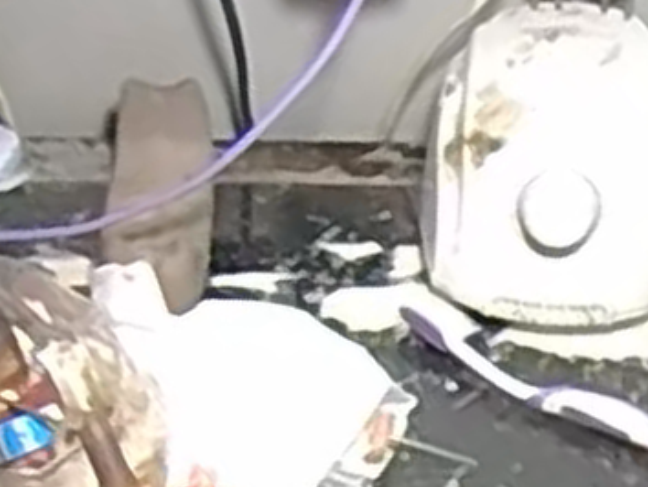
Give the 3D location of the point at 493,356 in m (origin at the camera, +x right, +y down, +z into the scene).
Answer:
(0.070, 0.047, 0.609)

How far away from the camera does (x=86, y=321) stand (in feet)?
1.615

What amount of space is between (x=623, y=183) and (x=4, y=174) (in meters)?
0.280

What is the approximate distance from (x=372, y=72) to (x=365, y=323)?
0.148m

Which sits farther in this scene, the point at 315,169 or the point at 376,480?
the point at 315,169

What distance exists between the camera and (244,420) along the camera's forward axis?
54.3 cm

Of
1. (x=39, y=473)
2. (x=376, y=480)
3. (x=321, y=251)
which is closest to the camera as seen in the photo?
(x=39, y=473)

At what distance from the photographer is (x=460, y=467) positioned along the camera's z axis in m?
0.555

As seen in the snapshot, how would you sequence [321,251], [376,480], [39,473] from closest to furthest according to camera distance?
1. [39,473]
2. [376,480]
3. [321,251]

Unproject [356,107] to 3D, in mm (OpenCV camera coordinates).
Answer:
(15, -67, 724)

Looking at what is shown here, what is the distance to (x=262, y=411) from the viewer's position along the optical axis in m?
0.545

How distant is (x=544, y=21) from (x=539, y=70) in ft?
0.126

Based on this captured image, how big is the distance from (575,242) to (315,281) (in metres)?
0.114

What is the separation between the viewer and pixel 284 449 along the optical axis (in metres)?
0.543

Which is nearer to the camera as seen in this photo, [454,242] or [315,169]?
[454,242]

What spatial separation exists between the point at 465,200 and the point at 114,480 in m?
0.246

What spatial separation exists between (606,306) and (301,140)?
18.5 centimetres

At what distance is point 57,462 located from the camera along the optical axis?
471 mm

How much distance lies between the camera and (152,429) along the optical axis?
0.482 meters

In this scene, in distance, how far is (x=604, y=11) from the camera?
2.182 ft

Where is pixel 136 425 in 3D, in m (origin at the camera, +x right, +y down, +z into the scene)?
(-0.062, 0.060, 0.477)

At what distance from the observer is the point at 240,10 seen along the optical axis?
0.682 m

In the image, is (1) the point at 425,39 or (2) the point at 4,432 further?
(1) the point at 425,39
